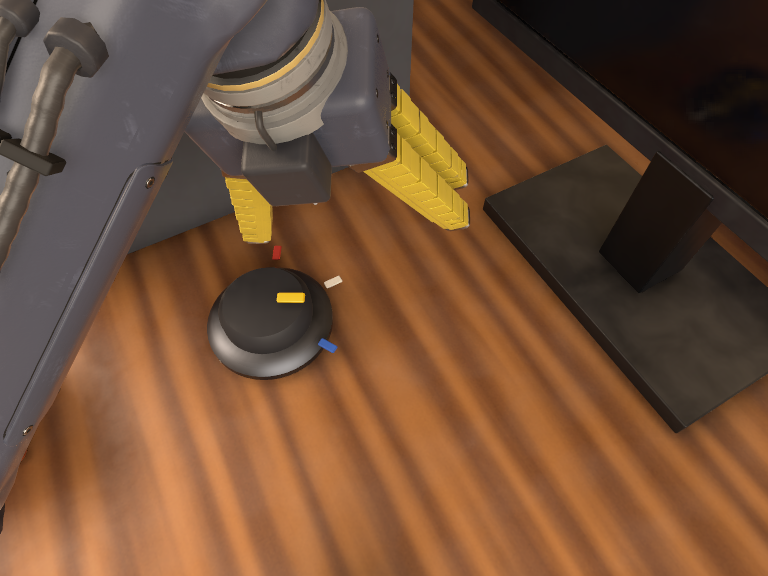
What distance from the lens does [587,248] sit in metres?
0.547

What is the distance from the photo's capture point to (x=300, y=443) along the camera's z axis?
45.8 centimetres

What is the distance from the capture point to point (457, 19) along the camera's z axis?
81.0 cm

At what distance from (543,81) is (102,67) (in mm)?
703

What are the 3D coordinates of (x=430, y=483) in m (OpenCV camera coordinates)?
(0.039, 0.166, 0.440)

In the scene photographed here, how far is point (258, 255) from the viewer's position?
1.865 feet

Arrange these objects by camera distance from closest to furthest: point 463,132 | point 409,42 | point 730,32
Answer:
1. point 730,32
2. point 409,42
3. point 463,132

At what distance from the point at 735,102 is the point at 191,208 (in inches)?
19.56

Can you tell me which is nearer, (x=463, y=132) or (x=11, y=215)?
(x=11, y=215)

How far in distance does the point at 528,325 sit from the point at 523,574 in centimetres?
22.2

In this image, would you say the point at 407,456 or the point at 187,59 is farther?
the point at 407,456

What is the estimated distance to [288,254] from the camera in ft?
1.867

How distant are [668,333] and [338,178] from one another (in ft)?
1.293

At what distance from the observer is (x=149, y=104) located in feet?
0.485

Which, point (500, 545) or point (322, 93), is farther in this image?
point (500, 545)

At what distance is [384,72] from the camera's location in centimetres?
24.8

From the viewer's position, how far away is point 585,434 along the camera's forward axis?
46.2 centimetres

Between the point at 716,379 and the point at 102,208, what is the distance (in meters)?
0.506

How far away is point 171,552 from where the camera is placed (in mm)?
413

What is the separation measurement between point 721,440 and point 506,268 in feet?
0.815

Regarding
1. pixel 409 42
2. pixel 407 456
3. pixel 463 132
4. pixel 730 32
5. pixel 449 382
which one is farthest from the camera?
pixel 463 132

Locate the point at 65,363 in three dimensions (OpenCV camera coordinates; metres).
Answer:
(-0.108, 0.026, 0.177)

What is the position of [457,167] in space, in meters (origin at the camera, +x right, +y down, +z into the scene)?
(0.048, -0.078, 0.336)
